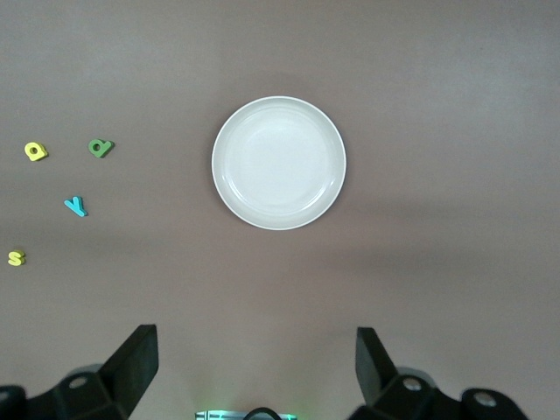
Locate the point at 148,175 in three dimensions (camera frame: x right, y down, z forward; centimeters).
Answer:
(-20.8, -5.6, 52.5)

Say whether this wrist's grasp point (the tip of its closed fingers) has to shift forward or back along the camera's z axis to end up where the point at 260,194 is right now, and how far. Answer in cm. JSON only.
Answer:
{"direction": "forward", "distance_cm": 36.7}

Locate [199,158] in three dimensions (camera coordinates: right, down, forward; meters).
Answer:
(-0.126, -0.081, 0.520)

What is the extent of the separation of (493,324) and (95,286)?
0.701m

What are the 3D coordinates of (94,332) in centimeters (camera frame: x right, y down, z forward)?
(-33.2, 21.4, 59.5)

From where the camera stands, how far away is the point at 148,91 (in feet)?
1.615

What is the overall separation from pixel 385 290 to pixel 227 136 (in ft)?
1.203

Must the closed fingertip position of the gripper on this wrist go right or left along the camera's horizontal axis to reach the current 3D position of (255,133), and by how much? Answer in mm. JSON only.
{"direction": "left", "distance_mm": 30}

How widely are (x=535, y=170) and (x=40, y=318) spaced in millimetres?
865

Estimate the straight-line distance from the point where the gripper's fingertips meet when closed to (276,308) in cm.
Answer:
43.7

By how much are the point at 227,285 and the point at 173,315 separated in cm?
11.1

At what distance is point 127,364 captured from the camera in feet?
0.395

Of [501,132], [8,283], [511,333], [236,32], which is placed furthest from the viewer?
[511,333]

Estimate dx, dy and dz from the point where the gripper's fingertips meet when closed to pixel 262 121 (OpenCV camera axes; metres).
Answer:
(-0.018, -0.193, 0.336)

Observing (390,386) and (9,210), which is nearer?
(390,386)

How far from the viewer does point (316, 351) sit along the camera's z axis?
2.002 feet

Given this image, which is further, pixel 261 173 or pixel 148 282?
pixel 148 282

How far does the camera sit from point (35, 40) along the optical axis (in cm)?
47.1

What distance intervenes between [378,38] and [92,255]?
559mm

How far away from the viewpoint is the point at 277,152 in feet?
1.688

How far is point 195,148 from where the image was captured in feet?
1.691

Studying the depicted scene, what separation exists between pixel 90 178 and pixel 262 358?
42.2cm

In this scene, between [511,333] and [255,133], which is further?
[511,333]

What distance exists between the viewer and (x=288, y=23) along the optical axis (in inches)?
18.62

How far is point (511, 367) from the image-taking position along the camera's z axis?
62.3 centimetres

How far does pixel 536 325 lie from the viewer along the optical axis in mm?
601

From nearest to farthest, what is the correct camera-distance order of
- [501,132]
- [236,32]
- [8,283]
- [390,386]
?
[390,386]
[236,32]
[501,132]
[8,283]
